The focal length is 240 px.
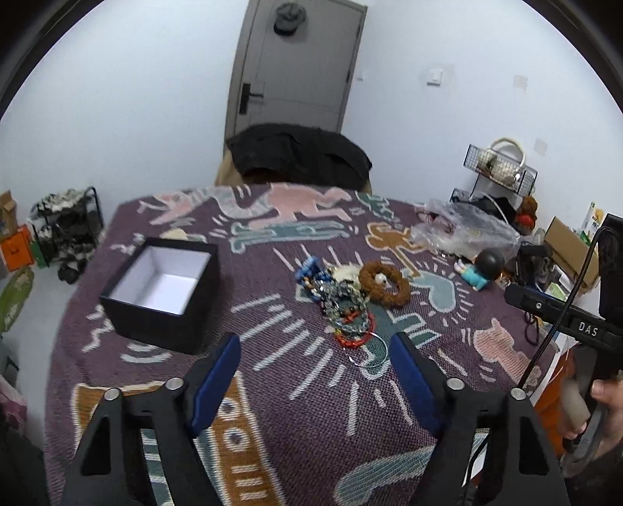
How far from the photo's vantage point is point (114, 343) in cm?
18.7

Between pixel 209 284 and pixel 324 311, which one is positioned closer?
pixel 209 284

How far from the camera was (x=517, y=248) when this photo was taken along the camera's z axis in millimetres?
390

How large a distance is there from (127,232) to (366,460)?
0.491m

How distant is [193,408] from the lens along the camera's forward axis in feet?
0.207

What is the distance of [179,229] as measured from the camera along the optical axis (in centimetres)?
38.4

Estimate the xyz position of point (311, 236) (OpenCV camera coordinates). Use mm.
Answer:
(-4, -62, 433)

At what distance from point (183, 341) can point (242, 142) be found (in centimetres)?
65.1

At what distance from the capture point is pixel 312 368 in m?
0.228

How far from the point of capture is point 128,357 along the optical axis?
0.182 m

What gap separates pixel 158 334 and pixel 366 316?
0.237 metres

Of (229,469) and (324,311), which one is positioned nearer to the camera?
(229,469)

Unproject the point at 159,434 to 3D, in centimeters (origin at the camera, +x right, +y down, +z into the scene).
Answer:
(-4.6, 4.9, 4.7)

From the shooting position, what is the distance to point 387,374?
230 mm

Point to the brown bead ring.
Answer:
(383,282)

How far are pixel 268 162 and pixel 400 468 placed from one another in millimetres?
730

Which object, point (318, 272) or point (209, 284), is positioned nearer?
point (209, 284)

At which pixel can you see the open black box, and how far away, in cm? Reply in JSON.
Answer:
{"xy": [159, 294], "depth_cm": 25.9}

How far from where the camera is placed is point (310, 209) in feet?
1.733
